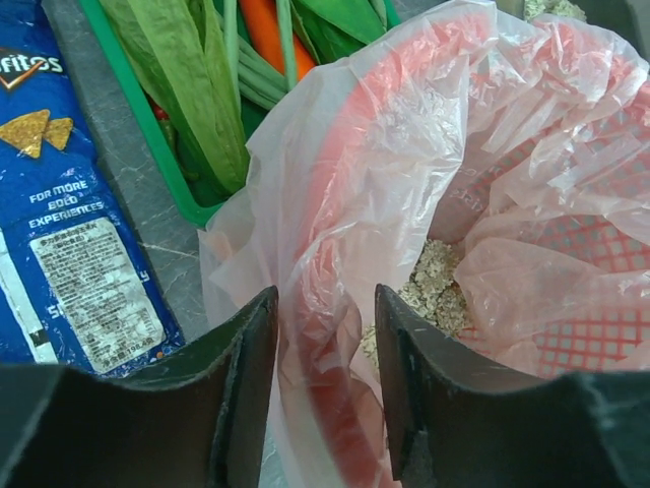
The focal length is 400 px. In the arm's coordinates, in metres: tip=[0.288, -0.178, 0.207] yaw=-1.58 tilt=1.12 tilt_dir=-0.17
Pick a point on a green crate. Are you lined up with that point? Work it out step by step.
Green crate: at (201, 192)
Going straight down, the gripper lands at: (325, 297)
Gap right in the picture: about -0.046 m
Gap up in the picture: about 0.102 m
Picture right, in the arm's axes = (cos(yaw), sin(yaw)) = (cos(-1.58), sin(-1.58)) = (-0.009, -1.000)
Picture up, in the arm's axes = (-sin(yaw), cos(yaw)) = (1.000, -0.009)
Move = gap right * picture right + gap up * picture up = -0.046 * (-0.009, -1.000) + 0.102 * (1.000, -0.009) = (0.102, 0.045) m
Target = tip + move = (0.288, -0.178) + (0.102, 0.045) = (0.390, -0.133) m
Length of the move = sqrt(0.102^2 + 0.045^2) = 0.111 m
Lined up (within 0.02 m)? 0.111 >= 0.02, so no
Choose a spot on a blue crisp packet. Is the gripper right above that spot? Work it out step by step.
Blue crisp packet: at (82, 305)
Going straight down, the gripper lands at: (325, 297)
Gap right in the picture: about -0.117 m
Gap up in the picture: about 0.006 m (measured parallel to the ground, though from here the point appears below the landing spot)
Picture right, in the arm's axes = (cos(yaw), sin(yaw)) = (cos(-1.58), sin(-1.58)) = (-0.009, -1.000)
Picture up, in the arm's axes = (-sin(yaw), cos(yaw)) = (1.000, -0.009)
Move = gap right * picture right + gap up * picture up = -0.117 * (-0.009, -1.000) + 0.006 * (1.000, -0.009) = (0.007, 0.117) m
Target = tip + move = (0.288, -0.178) + (0.007, 0.117) = (0.295, -0.061) m
Length of the move = sqrt(0.007^2 + 0.117^2) = 0.117 m
Lined up (within 0.02 m)? 0.117 >= 0.02, so no
